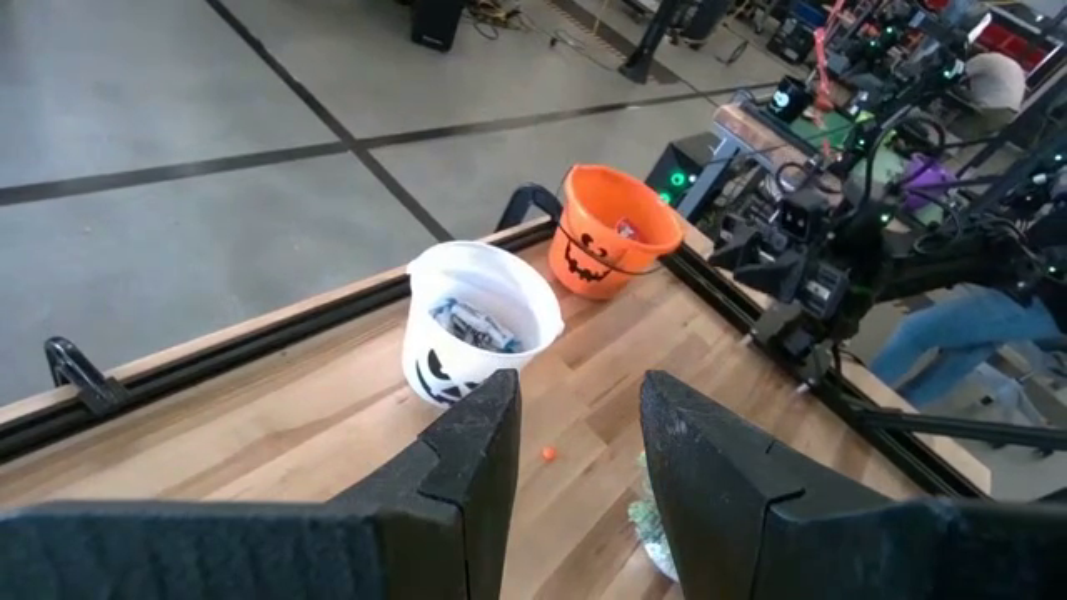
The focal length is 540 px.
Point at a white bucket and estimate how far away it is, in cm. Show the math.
Pixel: (469, 272)
Edges: (404, 344), (541, 275)
Size in pixels = √((541 − 404)² + (344 − 275)²) = 153 px
True size ≈ 15.6 cm
Depth = focal length × true size / size in pixels = 540 × 15.6 / 153 = 55.1 cm
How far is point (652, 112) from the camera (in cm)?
411.9
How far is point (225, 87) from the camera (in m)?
2.236
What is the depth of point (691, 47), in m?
5.619
